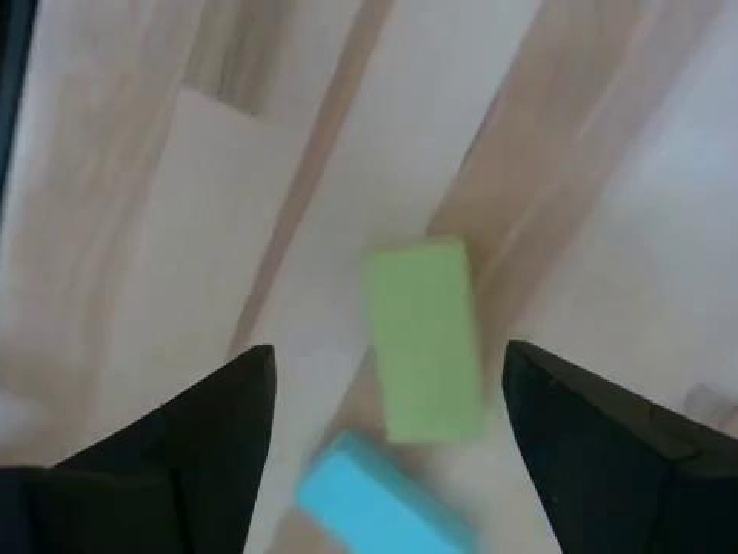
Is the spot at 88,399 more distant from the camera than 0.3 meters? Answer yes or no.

No.

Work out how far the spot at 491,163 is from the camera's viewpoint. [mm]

130 millimeters.

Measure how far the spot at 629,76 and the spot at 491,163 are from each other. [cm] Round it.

4 centimeters.

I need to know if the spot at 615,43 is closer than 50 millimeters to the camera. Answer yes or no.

No.

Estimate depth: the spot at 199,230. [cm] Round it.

15 centimeters.

